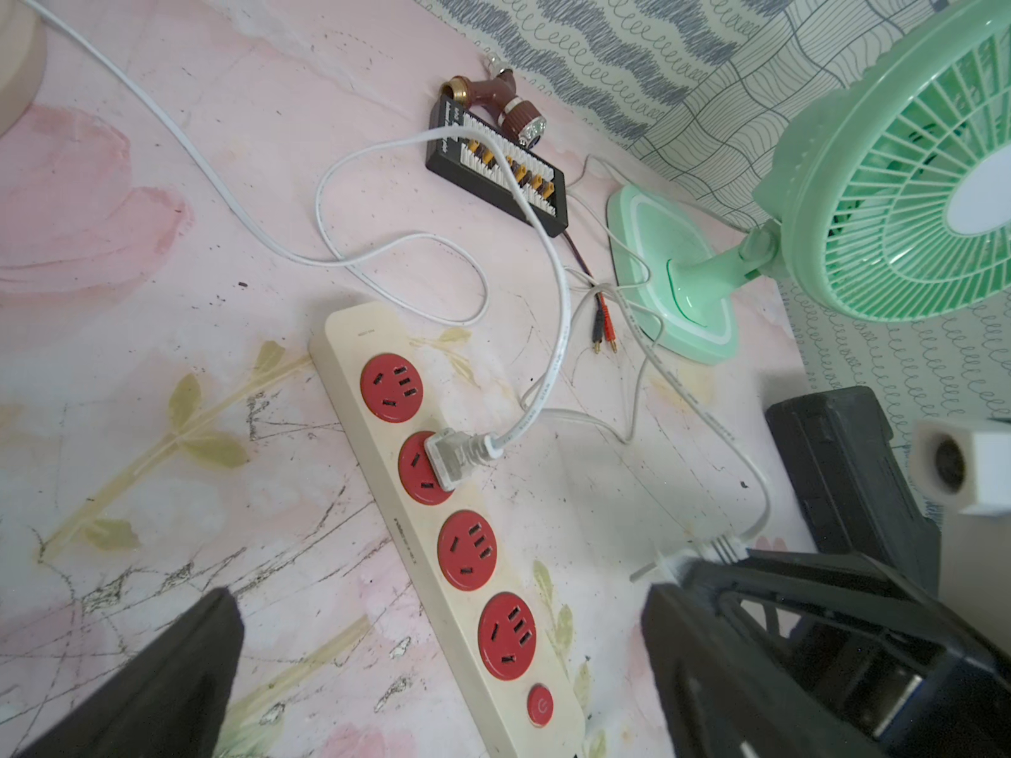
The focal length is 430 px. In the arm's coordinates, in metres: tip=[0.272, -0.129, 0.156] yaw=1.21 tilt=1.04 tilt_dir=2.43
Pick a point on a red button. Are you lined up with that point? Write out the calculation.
Red button: pixel (538, 698)
Spot straight below the gripper: (298, 605)
Offset right in the picture ≈ 0.121 m
Offset up in the picture ≈ -0.041 m
Picture right, in the arm's axes = (cos(yaw), sin(yaw)) = (cos(1.21), sin(1.21)) = (0.353, 0.936)
Picture up, in the arm's axes = (-sin(yaw), cos(yaw)) = (-0.936, 0.353)
Move = offset right · picture right + offset up · picture up = 0.121 · (0.353, 0.936) + (-0.041) · (-0.936, 0.353) = (0.081, 0.099) m
Goal = tip + move = (0.272, -0.129) + (0.081, 0.099) = (0.353, -0.030) m
Length of the move = √(0.081² + 0.099²) = 0.128 m
Lined up (within 0.02 m)? 0.128 ≥ 0.02, so no
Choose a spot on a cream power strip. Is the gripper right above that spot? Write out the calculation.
Cream power strip: pixel (504, 664)
Spot straight below the gripper: (298, 605)
Offset right in the picture ≈ 0.099 m
Offset up in the picture ≈ -0.026 m
Picture right, in the arm's axes = (cos(yaw), sin(yaw)) = (cos(1.21), sin(1.21)) = (0.353, 0.936)
Picture up, in the arm's axes = (-sin(yaw), cos(yaw)) = (-0.936, 0.353)
Move = offset right · picture right + offset up · picture up = 0.099 · (0.353, 0.936) + (-0.026) · (-0.936, 0.353) = (0.059, 0.083) m
Goal = tip + move = (0.272, -0.129) + (0.059, 0.083) = (0.331, -0.046) m
Length of the move = √(0.059² + 0.083²) = 0.102 m
Lined up (within 0.02 m)? 0.102 ≥ 0.02, so no
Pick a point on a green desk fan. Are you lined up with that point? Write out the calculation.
Green desk fan: pixel (908, 191)
Spot straight below the gripper: (298, 605)
Offset right in the picture ≈ 0.323 m
Offset up in the picture ≈ 0.230 m
Picture right, in the arm's axes = (cos(yaw), sin(yaw)) = (cos(1.21), sin(1.21)) = (0.353, 0.936)
Picture up, in the arm's axes = (-sin(yaw), cos(yaw)) = (-0.936, 0.353)
Move = offset right · picture right + offset up · picture up = 0.323 · (0.353, 0.936) + 0.230 · (-0.936, 0.353) = (-0.101, 0.384) m
Goal = tip + move = (0.272, -0.129) + (-0.101, 0.384) = (0.171, 0.255) m
Length of the move = √((-0.101)² + 0.384²) = 0.397 m
Lined up (within 0.02 m)? 0.397 ≥ 0.02, so no
